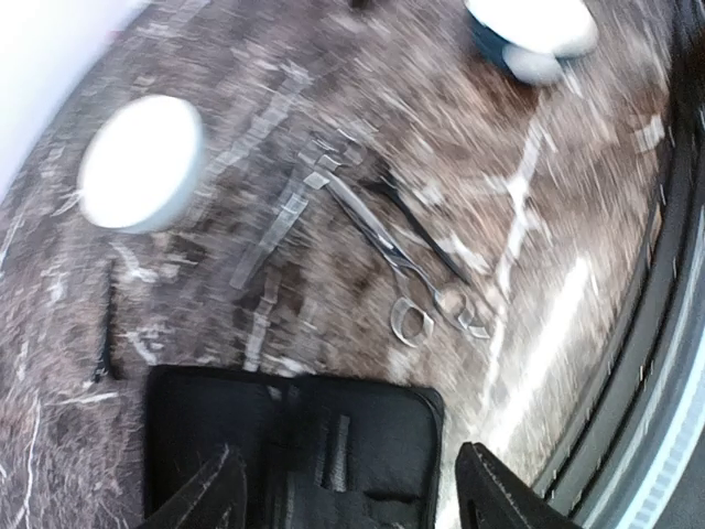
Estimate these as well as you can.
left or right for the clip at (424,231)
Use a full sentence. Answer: Relative to the end effector, the clip at (424,231) falls on the right.
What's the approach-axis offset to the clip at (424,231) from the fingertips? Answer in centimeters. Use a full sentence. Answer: Along the tool axis, the clip at (424,231) sits beyond the tool tip by 19.3 centimeters.
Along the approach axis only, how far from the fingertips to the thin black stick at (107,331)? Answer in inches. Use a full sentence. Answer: The fingertips would draw level with the thin black stick at (107,331) after a forward move of 7.3 inches.
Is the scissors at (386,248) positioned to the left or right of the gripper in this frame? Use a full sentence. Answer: The side of the gripper that the scissors at (386,248) is on is the right.
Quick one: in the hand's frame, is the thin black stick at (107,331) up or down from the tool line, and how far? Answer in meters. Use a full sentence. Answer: The up/down offset of the thin black stick at (107,331) from the tool axis, in the tool frame, is 0.090 meters down.
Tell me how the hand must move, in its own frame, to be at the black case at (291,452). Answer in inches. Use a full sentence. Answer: In the end effector's own frame, reaching the black case at (291,452) takes a move of 1.5 inches to the left, 5.1 inches down and 4.1 inches forward.
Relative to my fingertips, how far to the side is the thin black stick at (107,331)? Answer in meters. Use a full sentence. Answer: I need to move sideways to line up with the thin black stick at (107,331), and the move is 0.222 meters to the left.
